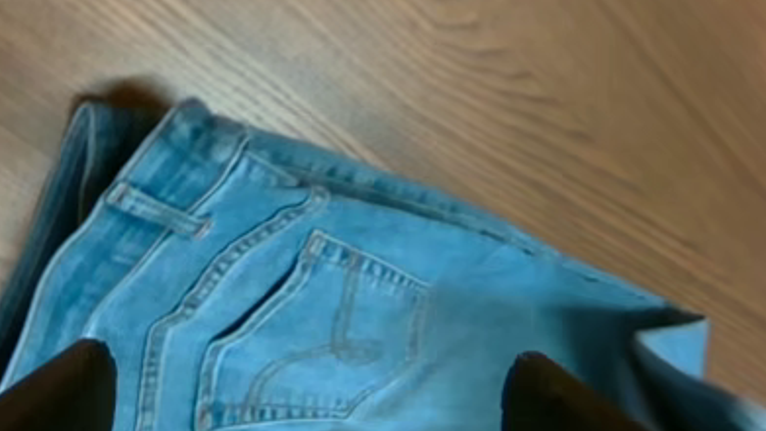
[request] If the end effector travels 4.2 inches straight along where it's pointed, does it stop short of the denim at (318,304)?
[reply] Yes
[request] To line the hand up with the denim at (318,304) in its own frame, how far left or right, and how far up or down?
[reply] Right 0.1 inches, down 8.0 inches
